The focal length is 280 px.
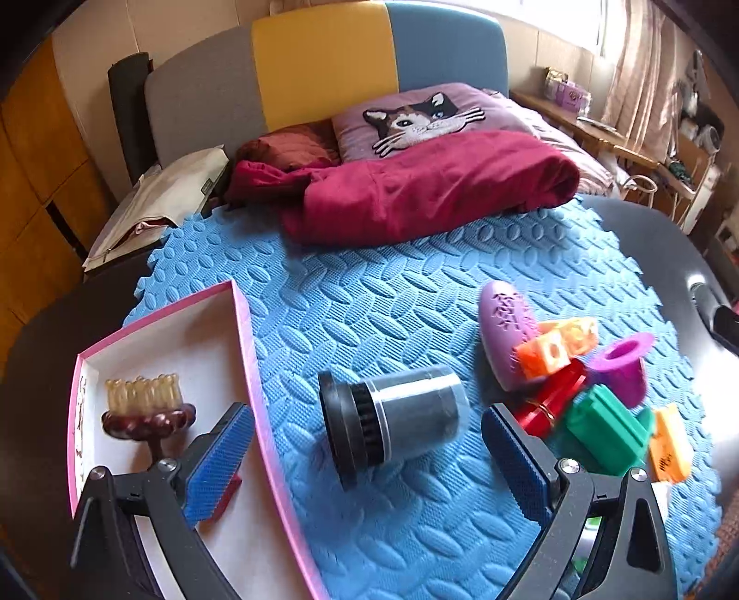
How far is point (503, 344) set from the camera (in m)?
0.15

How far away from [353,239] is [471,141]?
19.7 cm

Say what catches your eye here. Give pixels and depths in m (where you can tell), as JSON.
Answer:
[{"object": "tray", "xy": [250, 351]}, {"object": "brush", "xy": [143, 406], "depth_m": 0.112}, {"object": "cylinder", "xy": [393, 429], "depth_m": 0.110}]

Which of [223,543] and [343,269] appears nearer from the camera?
[223,543]

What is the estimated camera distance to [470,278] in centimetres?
21.0

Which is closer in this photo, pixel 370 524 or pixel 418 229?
pixel 370 524

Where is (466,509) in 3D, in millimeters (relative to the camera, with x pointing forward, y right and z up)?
(123, 54, -102)

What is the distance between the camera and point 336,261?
22.8cm

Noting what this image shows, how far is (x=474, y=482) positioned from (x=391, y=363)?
0.09m

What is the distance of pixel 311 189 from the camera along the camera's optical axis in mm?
205

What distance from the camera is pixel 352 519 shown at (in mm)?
125

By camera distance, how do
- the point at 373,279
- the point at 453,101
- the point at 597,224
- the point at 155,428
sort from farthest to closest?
the point at 453,101 → the point at 597,224 → the point at 373,279 → the point at 155,428

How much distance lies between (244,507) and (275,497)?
45mm

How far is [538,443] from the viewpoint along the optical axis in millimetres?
76

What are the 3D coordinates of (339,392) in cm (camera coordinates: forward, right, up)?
(11.2, -1.1, -2.8)

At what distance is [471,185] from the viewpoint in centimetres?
21.8

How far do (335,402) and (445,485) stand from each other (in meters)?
0.08

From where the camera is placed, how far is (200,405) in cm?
16.1
